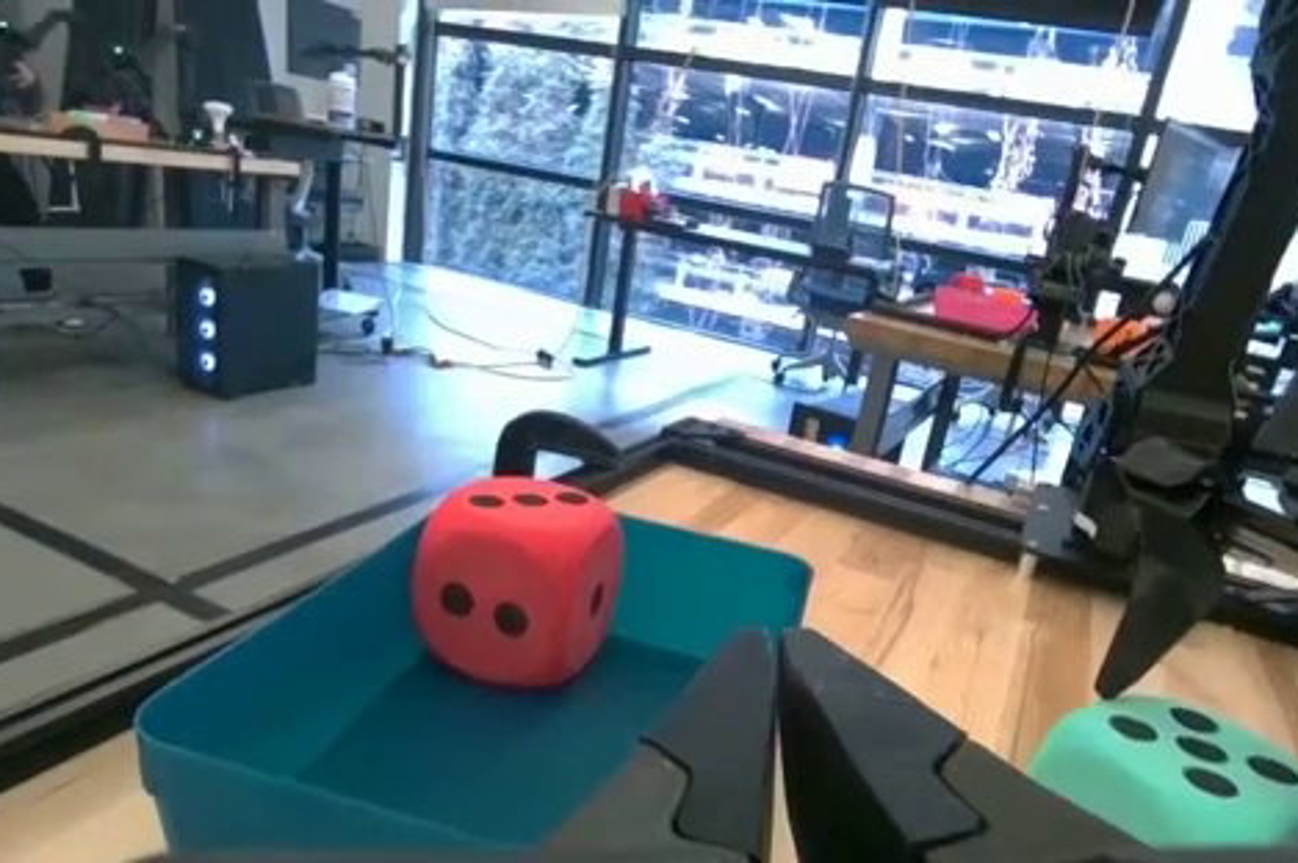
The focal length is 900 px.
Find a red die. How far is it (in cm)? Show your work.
Position in the image: (518, 543)
Endpoints: (498, 685), (532, 480)
Apparent size = √((532 − 498)² + (685 − 480)²) = 208 px
Real size ≈ 10.0 cm
Distance from the camera = focal length × real size / apparent size = 900 × 10.0 / 208 = 43.3 cm
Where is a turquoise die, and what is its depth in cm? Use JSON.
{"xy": [1152, 762], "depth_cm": 30.9}
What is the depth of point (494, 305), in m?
5.038
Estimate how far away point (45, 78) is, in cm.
310.5
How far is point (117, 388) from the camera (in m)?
3.228
